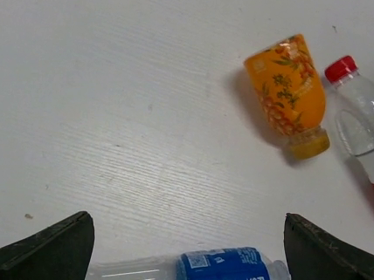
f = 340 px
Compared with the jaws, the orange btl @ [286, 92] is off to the right.
